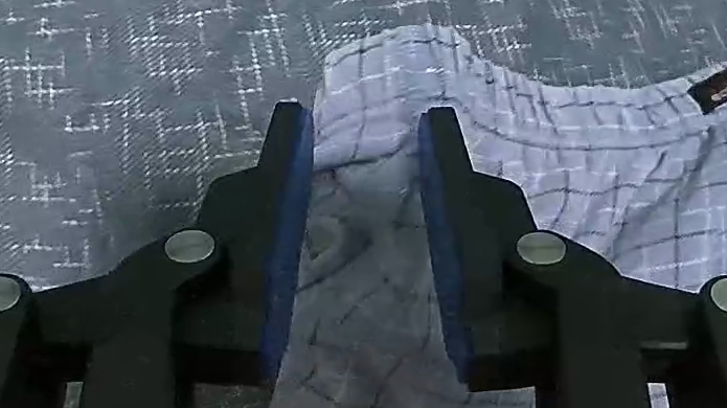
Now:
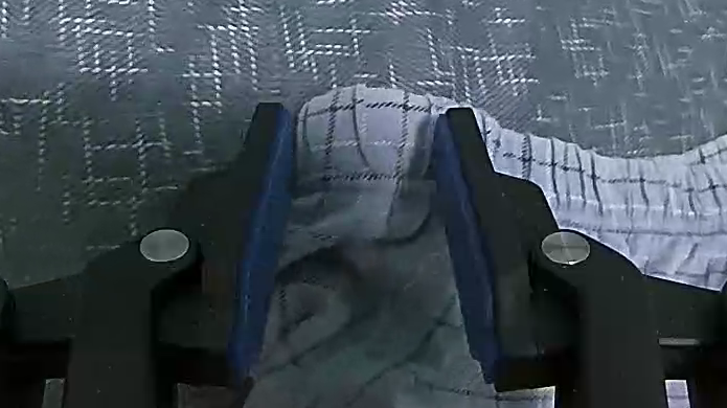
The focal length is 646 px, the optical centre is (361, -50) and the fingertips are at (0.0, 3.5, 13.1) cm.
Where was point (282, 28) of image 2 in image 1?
[306, 26]
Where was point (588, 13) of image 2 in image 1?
out of view
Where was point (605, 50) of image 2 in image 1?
[598, 15]
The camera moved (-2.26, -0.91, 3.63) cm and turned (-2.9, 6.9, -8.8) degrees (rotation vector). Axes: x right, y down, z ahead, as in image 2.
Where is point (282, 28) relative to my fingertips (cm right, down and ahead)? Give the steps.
Same point in image 1: (306, 26)
Lens distortion: small
Without the rotation = (306, 26) rotated by (2.9, -6.9, 8.8) degrees = (218, -21)
Shift in x = 218 − 282 = -64 px
Pixels from centre = 218 − 361 = -143 px
Depth = (focal length × move right − pixels from centre × move ahead) ÷ shift = (646 × (-2.26) − (-143) × 3.63) ÷ (-64) = (-1459.96 − (-519.09)) ÷ (-64) = -940.87 ÷ (-64) = 14.7 cm
Right of the camera = (x − centre x) × depth ÷ focal length = (282 − 361) × 14.7 ÷ 646 = -1.8 cm
Down from the camera = (y − centre y) × depth ÷ focal length = (28 − (-50)) × 14.7 ÷ 646 = 1.8 cm
From the fingertips = (right, down, depth) − fingertips = (-1.8, 1.8, 14.7) − (0.0, 3.5, 13.1) = (-1.8, -1.7, 1.6) cm
Would the fingertips close on that exact spot? no
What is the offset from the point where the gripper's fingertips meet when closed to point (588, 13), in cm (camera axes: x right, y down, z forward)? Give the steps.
Same point in image 1: out of view, so can't triangulate
Depth by eye ≈ 19.2 cm
Right of the camera ≈ 7.1 cm
Down from the camera ≈ 2.0 cm
From the fingertips = (right, down, depth) − fingertips = (7.1, 2.0, 19.2) − (0.0, 3.5, 13.1) = (7.1, -1.5, 6.1) cm
Would the fingertips close on that exact spot? no
